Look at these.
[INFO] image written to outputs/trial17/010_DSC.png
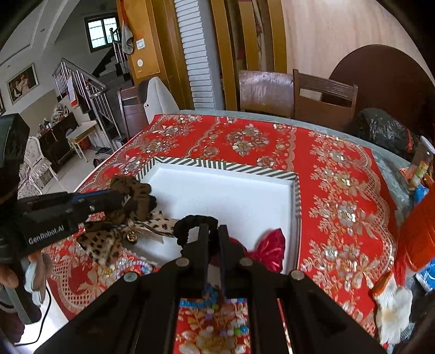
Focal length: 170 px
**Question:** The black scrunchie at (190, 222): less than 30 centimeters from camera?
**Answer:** yes

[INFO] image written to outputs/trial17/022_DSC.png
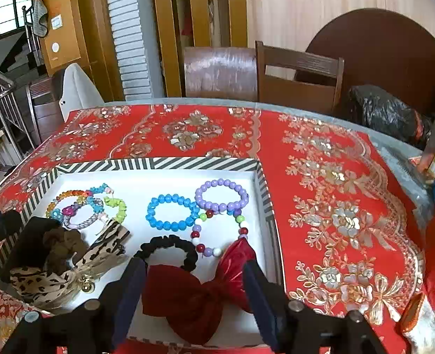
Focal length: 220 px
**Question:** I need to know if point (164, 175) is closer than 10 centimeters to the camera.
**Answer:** no

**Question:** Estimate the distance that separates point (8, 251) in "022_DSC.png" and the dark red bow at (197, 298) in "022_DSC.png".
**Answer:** 25.7 centimeters

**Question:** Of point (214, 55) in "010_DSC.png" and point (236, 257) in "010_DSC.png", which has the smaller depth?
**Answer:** point (236, 257) in "010_DSC.png"

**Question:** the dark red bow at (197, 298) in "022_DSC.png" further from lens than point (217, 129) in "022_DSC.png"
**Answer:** no

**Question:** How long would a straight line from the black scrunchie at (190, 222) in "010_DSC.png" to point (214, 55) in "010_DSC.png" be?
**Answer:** 126.4 centimeters

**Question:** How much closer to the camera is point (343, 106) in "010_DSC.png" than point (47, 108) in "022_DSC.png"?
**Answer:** 23.3 centimeters

